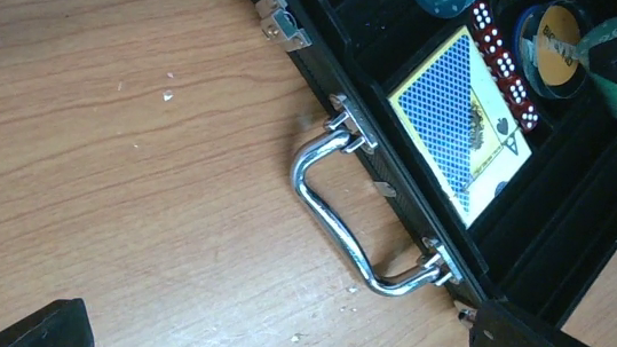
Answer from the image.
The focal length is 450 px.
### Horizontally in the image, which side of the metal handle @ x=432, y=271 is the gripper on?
left

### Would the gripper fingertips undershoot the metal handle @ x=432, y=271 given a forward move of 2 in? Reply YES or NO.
YES.

